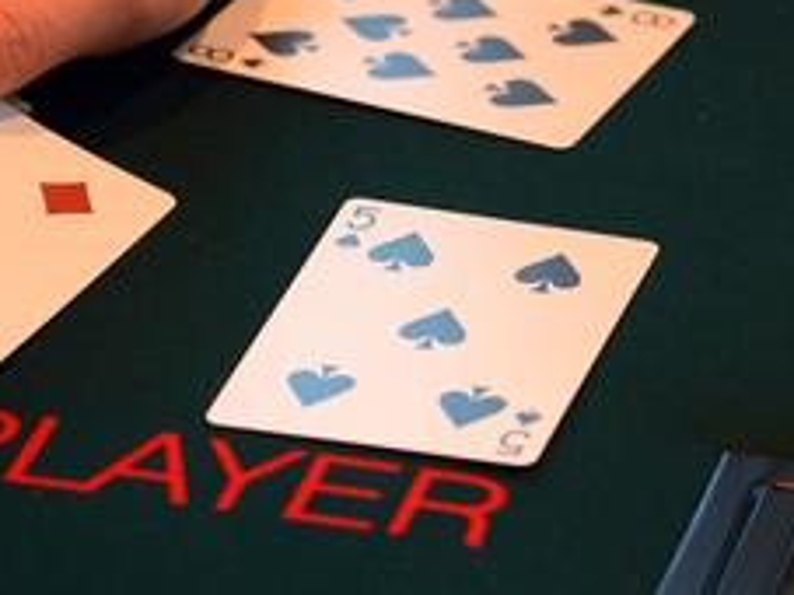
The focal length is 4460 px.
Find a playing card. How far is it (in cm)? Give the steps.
Position in the image: (438, 40)
Edges: (215, 19), (655, 61)
Span in pixels = sqrt((655 - 215)**2 + (61 - 19)**2) = 442 px
True span ~ 9.2 cm
Distance = focal length * true span / span in pixels = 4460 * 9.2 / 442 = 92.8 cm
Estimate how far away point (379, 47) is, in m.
0.925
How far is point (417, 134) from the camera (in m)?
0.899
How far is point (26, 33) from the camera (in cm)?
88.5
